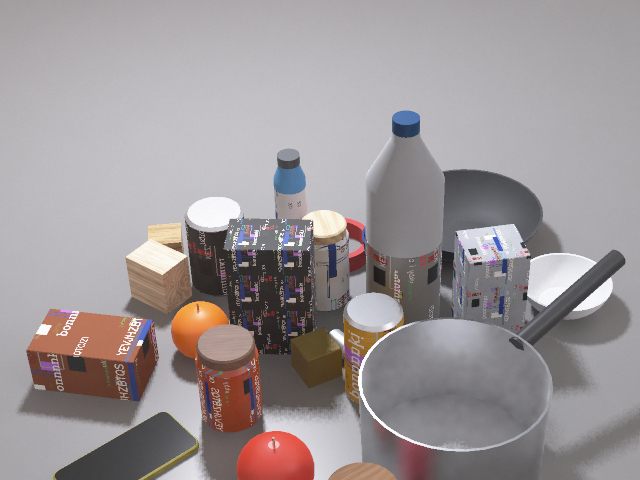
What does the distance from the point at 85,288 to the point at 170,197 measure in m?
0.22

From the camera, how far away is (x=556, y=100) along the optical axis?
191.9cm

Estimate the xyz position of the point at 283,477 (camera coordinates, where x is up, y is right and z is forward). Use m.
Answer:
(-0.240, -0.037, 1.219)

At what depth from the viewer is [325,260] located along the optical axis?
146.3 cm

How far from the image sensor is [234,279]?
1.39m

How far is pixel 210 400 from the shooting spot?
1325 millimetres

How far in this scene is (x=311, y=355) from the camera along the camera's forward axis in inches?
54.66

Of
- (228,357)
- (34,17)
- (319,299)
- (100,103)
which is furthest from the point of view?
(34,17)

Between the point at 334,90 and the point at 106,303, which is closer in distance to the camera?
the point at 106,303

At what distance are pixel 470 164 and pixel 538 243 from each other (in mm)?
209

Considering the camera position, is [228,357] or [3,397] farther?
[3,397]

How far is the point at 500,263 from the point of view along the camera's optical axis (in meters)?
1.38

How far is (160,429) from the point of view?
1.35m

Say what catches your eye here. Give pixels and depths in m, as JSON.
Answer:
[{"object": "pot", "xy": [464, 393], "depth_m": 1.384}]

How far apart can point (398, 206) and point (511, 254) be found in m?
0.16

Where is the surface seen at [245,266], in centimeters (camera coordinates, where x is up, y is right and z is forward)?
(-3.0, -8.5, 137.8)

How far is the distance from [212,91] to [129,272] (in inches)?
20.96

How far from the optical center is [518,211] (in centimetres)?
163.8
